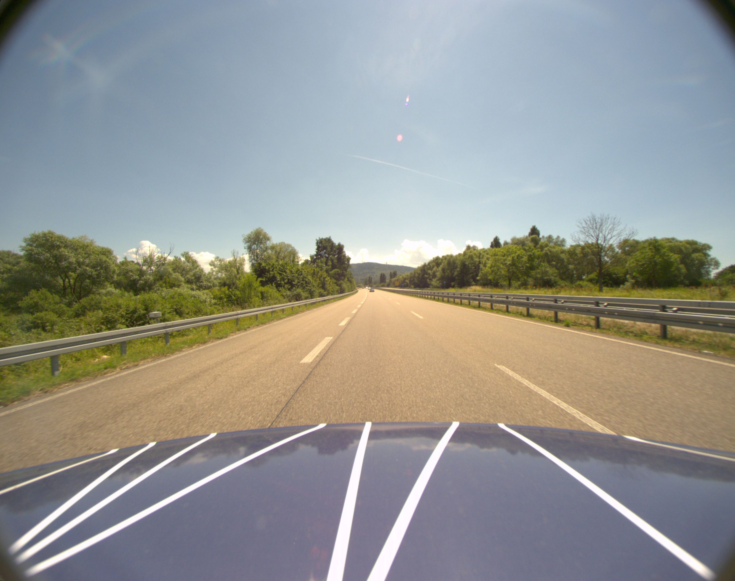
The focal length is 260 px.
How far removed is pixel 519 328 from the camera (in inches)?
362

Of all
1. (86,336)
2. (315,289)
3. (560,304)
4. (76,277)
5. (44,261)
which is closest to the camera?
(86,336)

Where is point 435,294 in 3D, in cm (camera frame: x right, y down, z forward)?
(796, 18, 3073)

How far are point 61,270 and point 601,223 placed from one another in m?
73.1

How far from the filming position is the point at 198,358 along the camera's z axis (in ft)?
22.7

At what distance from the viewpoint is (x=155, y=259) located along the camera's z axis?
153 feet

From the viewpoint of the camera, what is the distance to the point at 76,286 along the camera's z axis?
42807 millimetres

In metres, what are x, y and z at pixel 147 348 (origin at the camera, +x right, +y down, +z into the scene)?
(-7.59, 1.90, 8.86)

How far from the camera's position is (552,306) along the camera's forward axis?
409 inches

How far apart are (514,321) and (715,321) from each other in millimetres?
5733

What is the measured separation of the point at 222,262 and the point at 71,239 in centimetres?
2294

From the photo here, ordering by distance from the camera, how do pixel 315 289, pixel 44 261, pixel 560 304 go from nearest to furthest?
pixel 560 304
pixel 315 289
pixel 44 261

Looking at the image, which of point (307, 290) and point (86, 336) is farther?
point (307, 290)

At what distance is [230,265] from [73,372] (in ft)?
183

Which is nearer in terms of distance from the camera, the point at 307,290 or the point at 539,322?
the point at 539,322

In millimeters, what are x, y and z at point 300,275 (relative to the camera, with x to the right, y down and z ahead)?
(-8660, -2314, 32533)

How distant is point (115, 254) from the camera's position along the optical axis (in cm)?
4198

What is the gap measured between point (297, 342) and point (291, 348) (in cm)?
87

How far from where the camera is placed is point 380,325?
1124 cm

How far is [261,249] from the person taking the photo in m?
69.3

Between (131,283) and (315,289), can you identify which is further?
(131,283)

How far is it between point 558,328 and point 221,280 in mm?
61229

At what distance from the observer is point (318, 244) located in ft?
192
